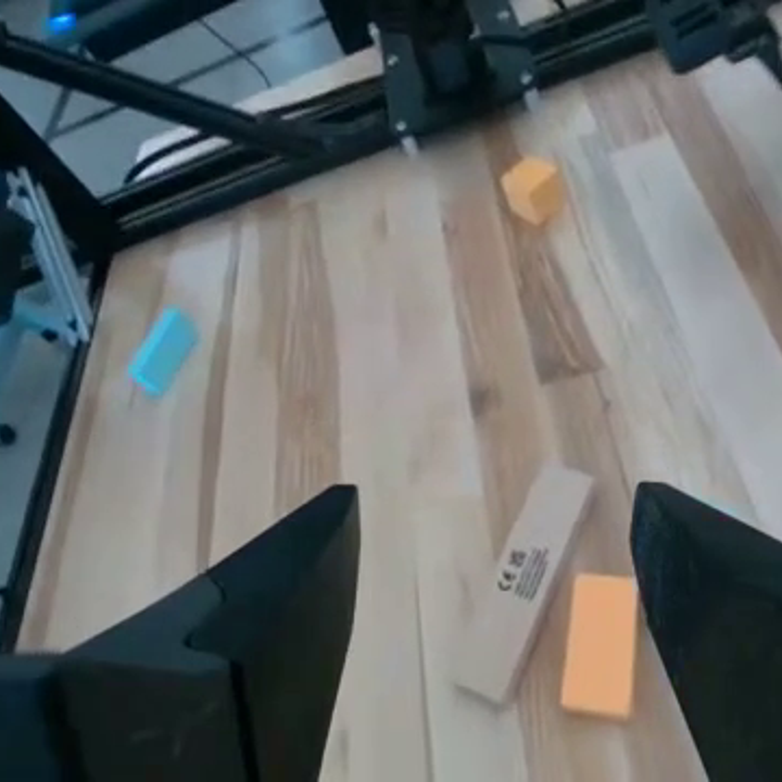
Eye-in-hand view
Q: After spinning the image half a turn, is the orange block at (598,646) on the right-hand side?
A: no
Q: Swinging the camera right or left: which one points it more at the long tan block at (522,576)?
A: right
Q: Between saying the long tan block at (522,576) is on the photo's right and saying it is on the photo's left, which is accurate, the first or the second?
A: the first
